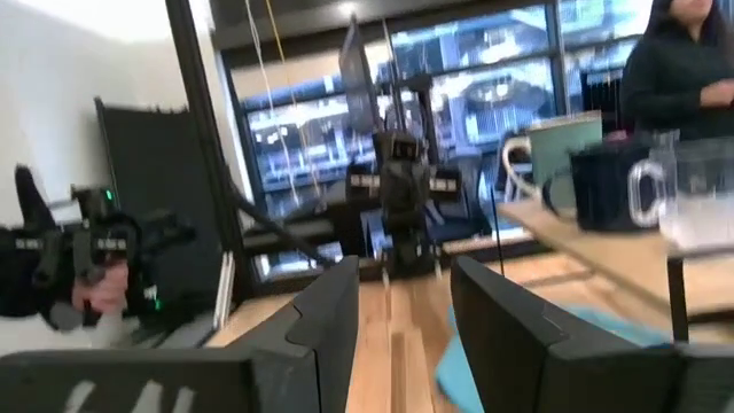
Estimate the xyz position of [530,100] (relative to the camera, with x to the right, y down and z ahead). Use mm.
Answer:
(1401, -962, 3323)

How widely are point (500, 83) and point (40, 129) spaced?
335.7 cm

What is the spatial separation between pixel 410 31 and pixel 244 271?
3.074 meters

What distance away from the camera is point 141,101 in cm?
276.1

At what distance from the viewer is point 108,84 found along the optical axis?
255.6 cm

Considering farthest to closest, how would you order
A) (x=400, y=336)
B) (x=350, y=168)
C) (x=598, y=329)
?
1. (x=350, y=168)
2. (x=400, y=336)
3. (x=598, y=329)

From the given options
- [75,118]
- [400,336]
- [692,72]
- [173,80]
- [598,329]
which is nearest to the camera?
[598,329]

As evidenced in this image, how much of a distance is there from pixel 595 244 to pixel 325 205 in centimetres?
88.6

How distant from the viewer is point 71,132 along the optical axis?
7.471 ft

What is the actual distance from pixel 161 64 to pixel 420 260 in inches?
122.15

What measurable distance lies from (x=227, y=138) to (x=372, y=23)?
5.392ft

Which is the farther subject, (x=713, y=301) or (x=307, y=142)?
(x=307, y=142)

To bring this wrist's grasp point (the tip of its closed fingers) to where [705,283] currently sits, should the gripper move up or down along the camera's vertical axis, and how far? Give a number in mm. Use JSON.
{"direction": "down", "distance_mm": 33}

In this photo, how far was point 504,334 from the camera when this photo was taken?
0.072 m

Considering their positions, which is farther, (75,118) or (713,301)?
(75,118)

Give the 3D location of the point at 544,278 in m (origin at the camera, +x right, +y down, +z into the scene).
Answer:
(0.306, 0.127, 0.667)

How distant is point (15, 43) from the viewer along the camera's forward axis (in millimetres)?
2083

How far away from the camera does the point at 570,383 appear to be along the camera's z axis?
0.174 feet

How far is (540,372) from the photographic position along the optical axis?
0.198ft

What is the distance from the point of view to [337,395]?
0.074 metres

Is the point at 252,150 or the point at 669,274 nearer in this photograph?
the point at 669,274

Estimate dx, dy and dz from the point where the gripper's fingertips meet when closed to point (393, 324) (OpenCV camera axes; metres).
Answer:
(0.020, 0.165, 0.475)

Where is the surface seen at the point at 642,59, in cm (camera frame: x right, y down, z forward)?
(112.1, -62.0, 153.6)

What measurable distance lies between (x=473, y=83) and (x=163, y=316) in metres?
3.168

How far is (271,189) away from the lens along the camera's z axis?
3.666 m

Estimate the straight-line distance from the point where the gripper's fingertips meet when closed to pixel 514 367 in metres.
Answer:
0.045

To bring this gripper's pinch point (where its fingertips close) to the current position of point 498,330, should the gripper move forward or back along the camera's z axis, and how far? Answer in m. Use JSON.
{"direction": "back", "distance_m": 0.035}
